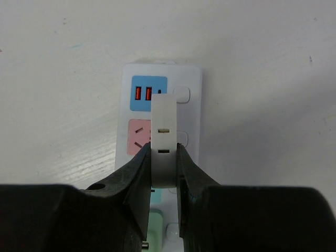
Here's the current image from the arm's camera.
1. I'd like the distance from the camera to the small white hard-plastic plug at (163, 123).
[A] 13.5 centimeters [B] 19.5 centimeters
A
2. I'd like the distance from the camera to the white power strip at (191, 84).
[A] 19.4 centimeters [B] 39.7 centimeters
A
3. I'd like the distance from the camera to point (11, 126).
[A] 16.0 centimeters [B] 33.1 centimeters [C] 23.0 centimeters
C
